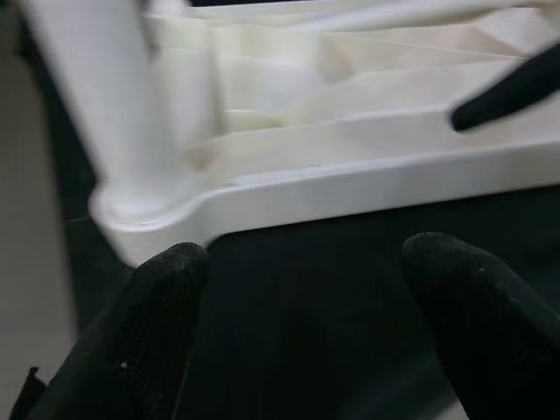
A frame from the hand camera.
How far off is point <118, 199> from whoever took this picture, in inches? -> Around 7.4 in
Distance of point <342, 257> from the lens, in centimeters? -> Around 21.5 cm
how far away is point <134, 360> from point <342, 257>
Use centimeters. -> Around 16.7 cm
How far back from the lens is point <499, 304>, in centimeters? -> Around 6.4 cm
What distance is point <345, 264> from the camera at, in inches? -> Around 8.3 in
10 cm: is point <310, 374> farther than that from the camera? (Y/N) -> Y
